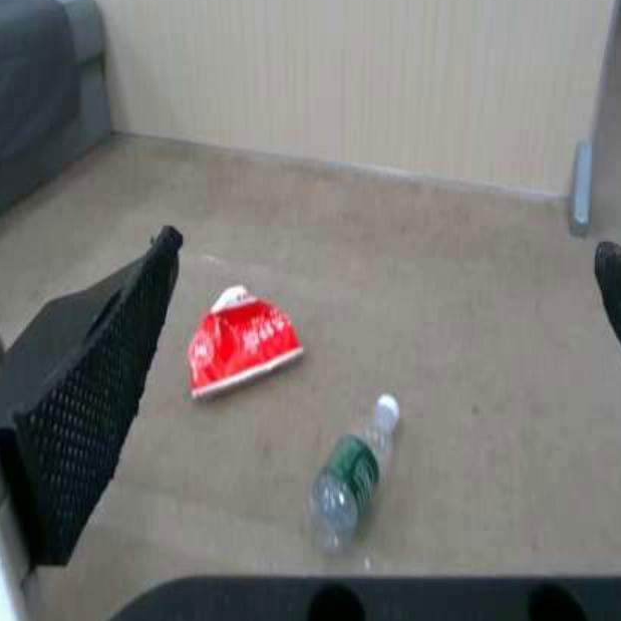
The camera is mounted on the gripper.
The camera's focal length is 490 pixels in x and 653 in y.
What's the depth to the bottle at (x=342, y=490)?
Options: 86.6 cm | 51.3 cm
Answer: 51.3 cm
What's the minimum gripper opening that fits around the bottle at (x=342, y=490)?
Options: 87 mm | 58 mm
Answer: 58 mm
